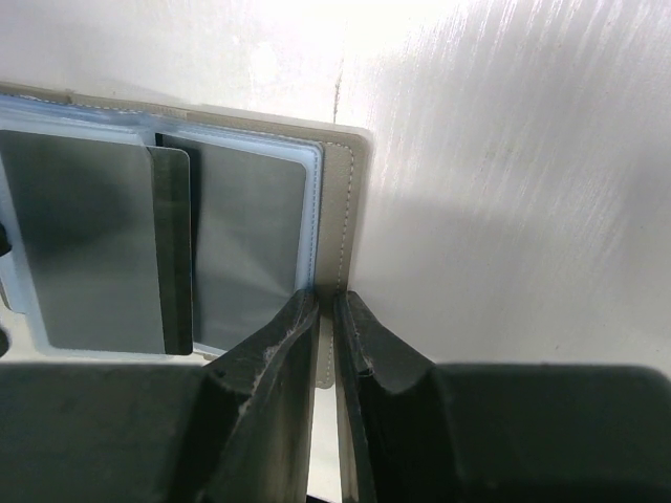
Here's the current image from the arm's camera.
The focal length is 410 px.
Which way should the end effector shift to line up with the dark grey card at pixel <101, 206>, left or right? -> To line up with the dark grey card at pixel <101, 206>, the gripper must shift left.
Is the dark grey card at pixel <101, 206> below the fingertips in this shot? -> No.
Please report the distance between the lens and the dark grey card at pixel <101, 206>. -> In this image, the depth of the dark grey card at pixel <101, 206> is roughly 0.138 m.
